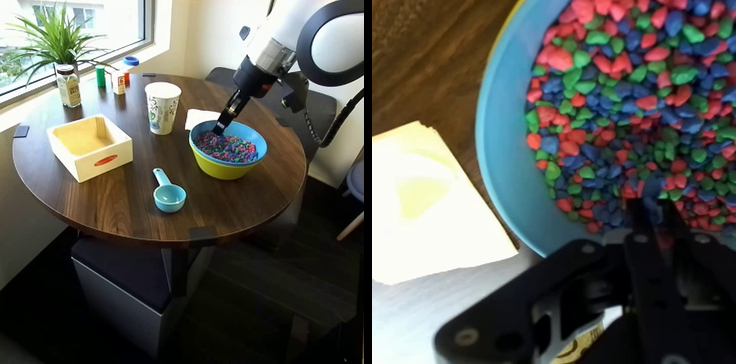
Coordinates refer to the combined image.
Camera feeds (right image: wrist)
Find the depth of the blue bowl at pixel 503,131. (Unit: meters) ~0.154 m
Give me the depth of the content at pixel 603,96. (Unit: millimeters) ~161 mm
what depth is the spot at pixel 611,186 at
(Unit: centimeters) ~19.0 cm
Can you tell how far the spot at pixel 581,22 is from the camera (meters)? ~0.134 m
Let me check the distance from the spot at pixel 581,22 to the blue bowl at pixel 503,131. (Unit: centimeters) ~5.2 cm
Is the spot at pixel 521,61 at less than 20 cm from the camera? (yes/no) Yes
